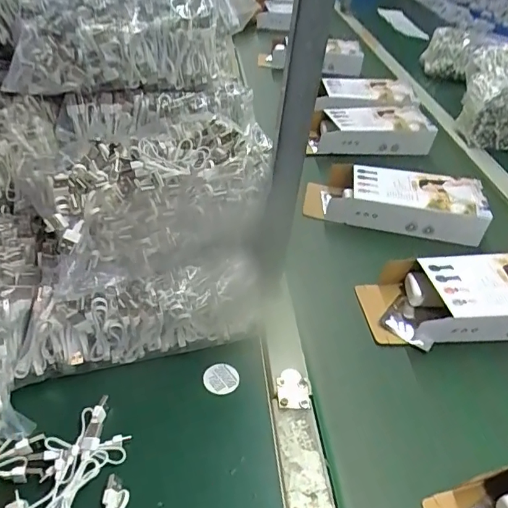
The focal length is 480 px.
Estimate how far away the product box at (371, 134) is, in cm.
90.1
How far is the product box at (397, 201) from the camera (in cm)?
71.4
